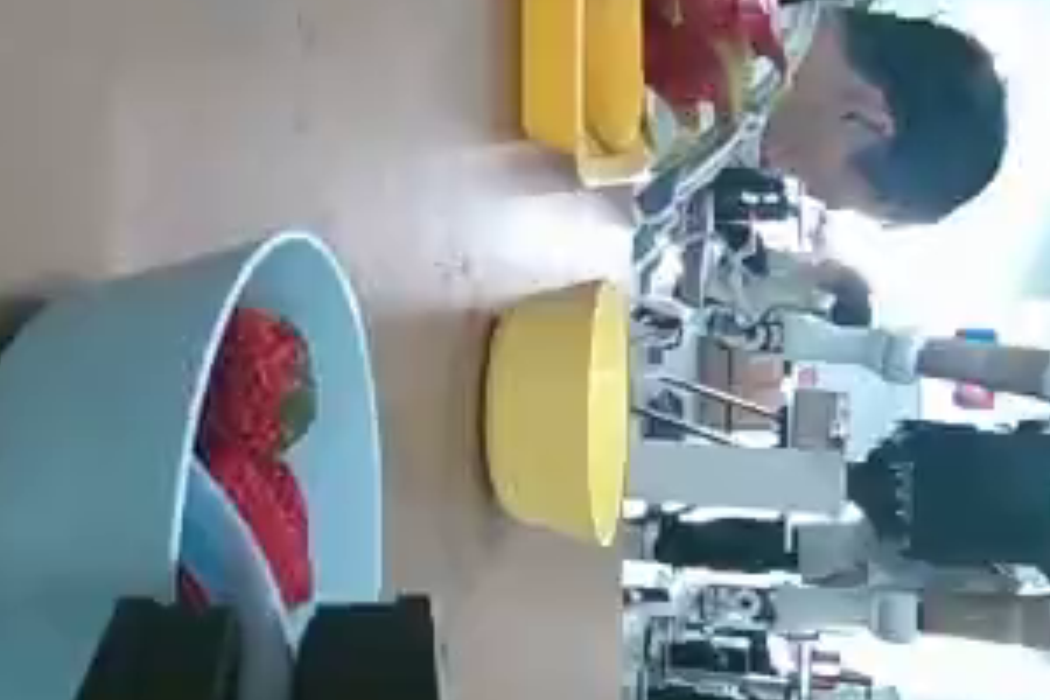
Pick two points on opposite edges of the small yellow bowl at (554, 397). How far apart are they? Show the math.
Actual size ≈ 10.0 cm
Edge pixels: (558, 292), (558, 530)
Apparent size = 530 − 292 = 238 px
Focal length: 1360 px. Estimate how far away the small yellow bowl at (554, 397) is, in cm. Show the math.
Distance from the camera = focal length × actual size ÷ apparent size = 1360 × 10.0 ÷ 238 = 57.1 cm
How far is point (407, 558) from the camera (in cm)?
47.7
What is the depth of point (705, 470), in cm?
255.5
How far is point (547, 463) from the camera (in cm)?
55.5
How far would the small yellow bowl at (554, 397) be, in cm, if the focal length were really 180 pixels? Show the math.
Distance from the camera = focal length × actual size ÷ apparent size = 180 × 10.0 ÷ 238 = 7.6 cm
